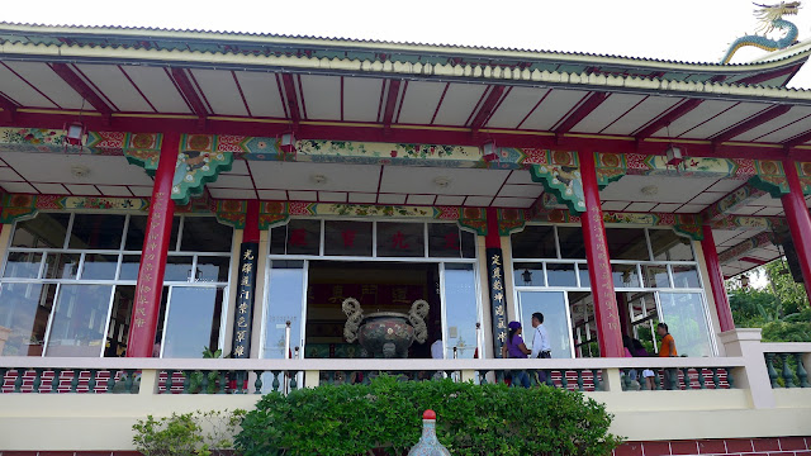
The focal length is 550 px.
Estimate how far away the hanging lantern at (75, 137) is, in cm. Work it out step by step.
Endpoints: (77, 122), (77, 147)
Real size ~ 28.5 cm
Apparent size = 147 - 122 = 25 px
Depth = focal length * real size / apparent size = 550 * 28.5 / 25 = 627.0 cm
